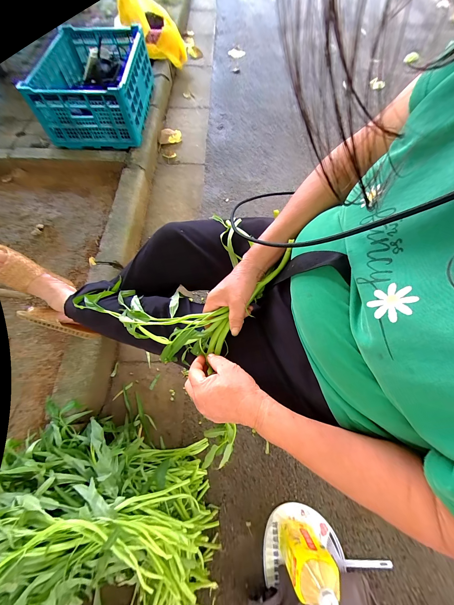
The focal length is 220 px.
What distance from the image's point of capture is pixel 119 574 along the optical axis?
0.488 m

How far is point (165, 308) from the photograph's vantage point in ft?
1.465

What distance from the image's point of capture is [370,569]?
1.873ft

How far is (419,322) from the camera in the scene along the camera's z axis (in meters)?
0.170

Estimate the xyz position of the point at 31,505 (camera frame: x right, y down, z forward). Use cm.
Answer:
(-38.8, 40.3, 44.4)

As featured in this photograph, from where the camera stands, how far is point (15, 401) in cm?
70.3

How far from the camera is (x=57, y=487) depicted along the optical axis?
1.596 feet

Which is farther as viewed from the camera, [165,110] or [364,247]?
[165,110]

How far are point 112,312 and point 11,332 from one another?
595mm

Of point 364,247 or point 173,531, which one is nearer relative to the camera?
point 364,247

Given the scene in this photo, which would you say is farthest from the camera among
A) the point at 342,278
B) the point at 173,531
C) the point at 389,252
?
the point at 173,531

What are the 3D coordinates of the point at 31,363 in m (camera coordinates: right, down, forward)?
(-0.654, 0.204, 0.751)

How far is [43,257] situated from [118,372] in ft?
1.896

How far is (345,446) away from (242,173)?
1.271 metres

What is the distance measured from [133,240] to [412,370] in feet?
3.158

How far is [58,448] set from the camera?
0.535 m

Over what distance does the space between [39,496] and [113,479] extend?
13.5cm

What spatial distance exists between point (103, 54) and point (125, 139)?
1.790 feet

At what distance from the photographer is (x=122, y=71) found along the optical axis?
103.4cm

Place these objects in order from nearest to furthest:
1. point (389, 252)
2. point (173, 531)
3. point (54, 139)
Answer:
point (389, 252), point (173, 531), point (54, 139)

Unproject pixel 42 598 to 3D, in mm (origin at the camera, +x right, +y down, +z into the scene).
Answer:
(-337, 541, 409)

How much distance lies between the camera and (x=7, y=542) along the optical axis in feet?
1.350

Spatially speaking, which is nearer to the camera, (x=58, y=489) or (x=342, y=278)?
(x=342, y=278)
